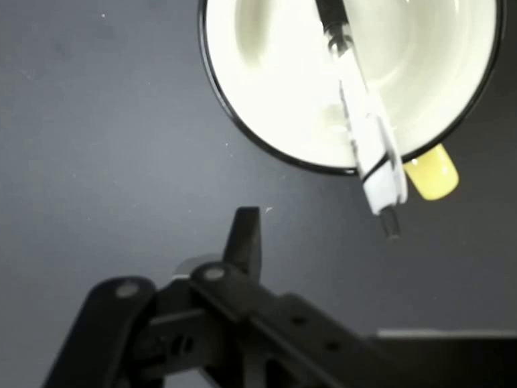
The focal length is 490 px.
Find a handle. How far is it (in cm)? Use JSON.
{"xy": [432, 173], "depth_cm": 18.5}
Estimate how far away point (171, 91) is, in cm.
24.8
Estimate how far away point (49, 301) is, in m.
0.286
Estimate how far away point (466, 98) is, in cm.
16.2
